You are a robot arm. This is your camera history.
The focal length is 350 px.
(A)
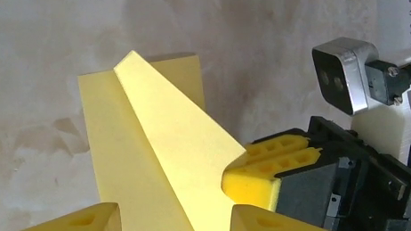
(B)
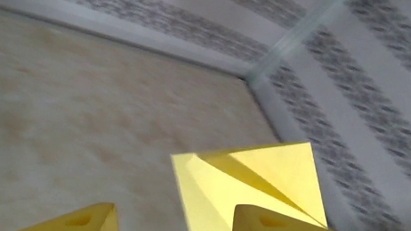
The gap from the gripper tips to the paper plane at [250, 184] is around 0.136 metres.
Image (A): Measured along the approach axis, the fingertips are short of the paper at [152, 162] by 0.110 metres.
